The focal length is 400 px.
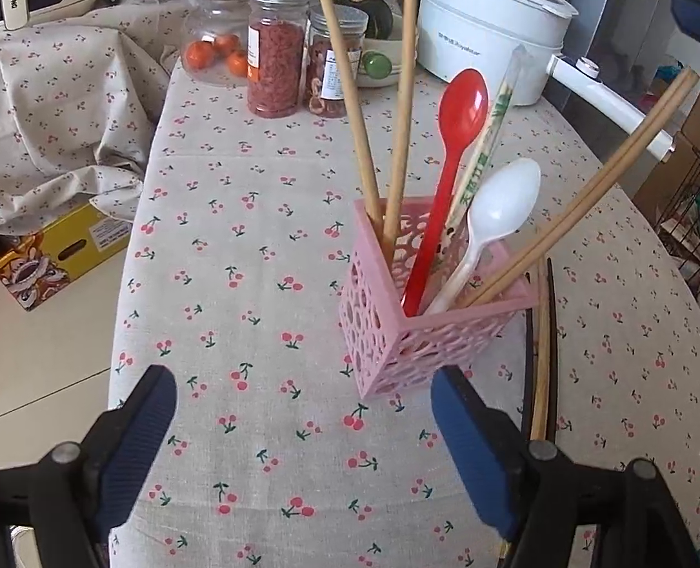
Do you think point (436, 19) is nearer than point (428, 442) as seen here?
No

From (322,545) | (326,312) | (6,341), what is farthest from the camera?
(6,341)

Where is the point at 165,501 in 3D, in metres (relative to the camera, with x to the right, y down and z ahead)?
(-0.098, 0.123, 0.179)

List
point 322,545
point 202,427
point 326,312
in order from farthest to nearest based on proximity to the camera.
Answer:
point 326,312, point 202,427, point 322,545

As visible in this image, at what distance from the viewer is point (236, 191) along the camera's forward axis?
322 millimetres

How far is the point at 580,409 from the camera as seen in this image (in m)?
0.26

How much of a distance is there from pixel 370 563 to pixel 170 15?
2.096 feet

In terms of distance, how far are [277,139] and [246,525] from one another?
0.34 m

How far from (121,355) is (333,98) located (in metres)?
0.33

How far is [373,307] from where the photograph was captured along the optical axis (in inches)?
7.53

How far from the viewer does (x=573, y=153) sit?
1.559ft

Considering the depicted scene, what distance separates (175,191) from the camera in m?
0.31

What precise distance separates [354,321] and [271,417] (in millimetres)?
75

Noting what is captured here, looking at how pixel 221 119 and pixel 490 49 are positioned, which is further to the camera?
pixel 490 49

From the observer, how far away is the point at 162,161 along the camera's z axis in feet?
1.08

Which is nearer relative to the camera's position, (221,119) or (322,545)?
(322,545)

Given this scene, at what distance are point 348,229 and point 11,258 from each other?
51.2 centimetres

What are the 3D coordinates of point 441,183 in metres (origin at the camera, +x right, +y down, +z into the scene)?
(0.049, -0.052, 0.200)

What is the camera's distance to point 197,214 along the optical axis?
0.986ft

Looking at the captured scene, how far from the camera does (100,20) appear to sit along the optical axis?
14.33 inches

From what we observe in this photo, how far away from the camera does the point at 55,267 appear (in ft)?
1.70

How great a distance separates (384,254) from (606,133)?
112.7cm

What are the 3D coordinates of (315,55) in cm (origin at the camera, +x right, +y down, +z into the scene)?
(-3.0, -23.2, 35.6)
